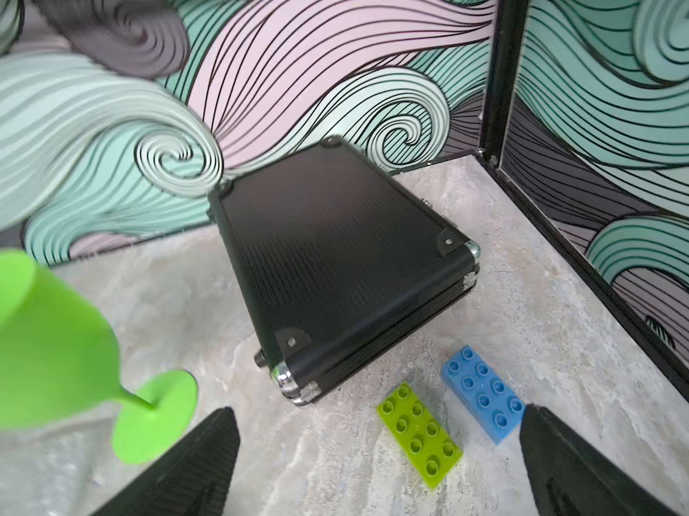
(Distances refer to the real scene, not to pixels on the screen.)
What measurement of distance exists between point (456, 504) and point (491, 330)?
0.453 feet

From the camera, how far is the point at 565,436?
0.073 meters

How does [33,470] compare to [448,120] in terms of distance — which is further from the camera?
[448,120]

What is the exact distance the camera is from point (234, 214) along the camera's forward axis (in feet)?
1.191

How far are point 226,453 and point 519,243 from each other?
1.154ft

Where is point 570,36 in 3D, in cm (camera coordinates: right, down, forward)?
(26.0, -23.8, 31.4)

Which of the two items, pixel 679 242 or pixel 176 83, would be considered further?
pixel 176 83

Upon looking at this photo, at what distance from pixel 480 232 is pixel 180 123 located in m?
0.419

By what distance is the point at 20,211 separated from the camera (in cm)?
45.9

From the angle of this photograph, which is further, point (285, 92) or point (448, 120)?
point (448, 120)

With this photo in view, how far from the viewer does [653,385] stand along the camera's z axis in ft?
0.722

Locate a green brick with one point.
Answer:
[421, 436]

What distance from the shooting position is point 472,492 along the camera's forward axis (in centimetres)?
20.3

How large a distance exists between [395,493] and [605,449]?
6.21 inches

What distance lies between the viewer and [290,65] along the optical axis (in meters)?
0.398

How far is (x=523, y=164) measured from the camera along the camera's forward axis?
17.06 inches

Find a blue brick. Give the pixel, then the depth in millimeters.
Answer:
(482, 394), 227 millimeters

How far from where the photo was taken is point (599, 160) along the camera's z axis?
0.310 m

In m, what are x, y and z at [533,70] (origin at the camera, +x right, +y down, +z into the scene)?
(0.257, -0.237, 0.378)
